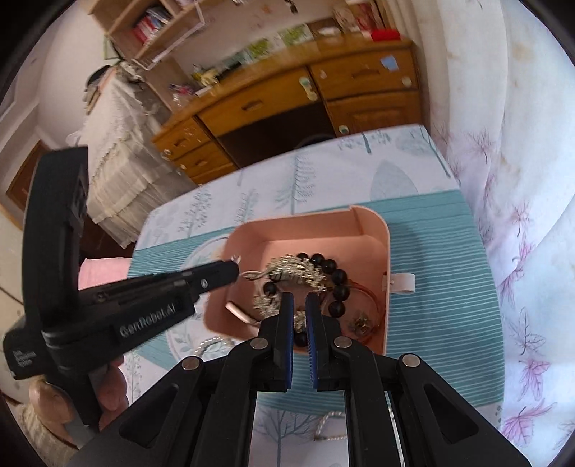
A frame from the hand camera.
Out of point <398, 200> and the small charm at <363, 319>, the one further from the camera is point <398, 200>.
In this image, the depth of the pale strip at <238, 311> is roughly 8.6 in.
The picture puts point <211, 69> at a depth of 35.5 in.
As the crow flies, point <160, 216> to the pale strip at <238, 311> is 15.7 in.
